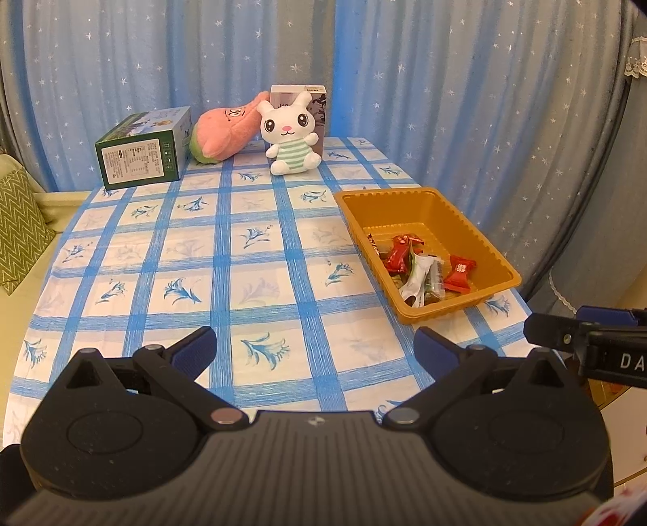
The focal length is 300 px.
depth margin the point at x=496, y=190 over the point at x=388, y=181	34.1 centimeters.
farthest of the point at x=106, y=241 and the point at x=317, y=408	The point at x=106, y=241.
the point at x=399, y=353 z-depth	34.9 centimeters.
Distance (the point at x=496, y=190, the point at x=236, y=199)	99.2 centimeters.
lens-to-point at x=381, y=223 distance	54.4 centimeters.
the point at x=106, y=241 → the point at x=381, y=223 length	51.3 centimeters.
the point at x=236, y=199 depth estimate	58.3 centimeters.
